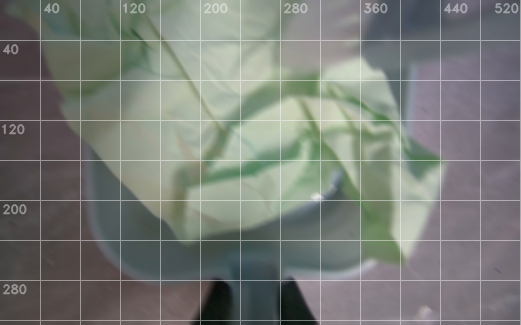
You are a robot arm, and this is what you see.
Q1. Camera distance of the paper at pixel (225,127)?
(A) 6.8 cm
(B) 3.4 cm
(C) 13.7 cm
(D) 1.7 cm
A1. (A) 6.8 cm

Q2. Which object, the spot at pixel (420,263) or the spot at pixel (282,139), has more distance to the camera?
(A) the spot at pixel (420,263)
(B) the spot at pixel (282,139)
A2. (A) the spot at pixel (420,263)

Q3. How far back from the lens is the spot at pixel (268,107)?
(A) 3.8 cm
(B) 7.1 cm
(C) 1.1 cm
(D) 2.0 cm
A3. (B) 7.1 cm

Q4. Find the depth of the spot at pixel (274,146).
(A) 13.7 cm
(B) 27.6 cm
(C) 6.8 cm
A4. (C) 6.8 cm

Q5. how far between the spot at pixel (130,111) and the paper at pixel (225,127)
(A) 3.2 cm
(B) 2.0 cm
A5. (A) 3.2 cm

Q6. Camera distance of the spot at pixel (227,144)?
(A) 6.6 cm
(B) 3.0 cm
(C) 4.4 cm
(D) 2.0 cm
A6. (A) 6.6 cm

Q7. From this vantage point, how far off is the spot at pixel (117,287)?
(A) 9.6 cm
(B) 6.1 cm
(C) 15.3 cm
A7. (A) 9.6 cm

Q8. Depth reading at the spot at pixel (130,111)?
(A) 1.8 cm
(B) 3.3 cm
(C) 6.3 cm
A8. (C) 6.3 cm

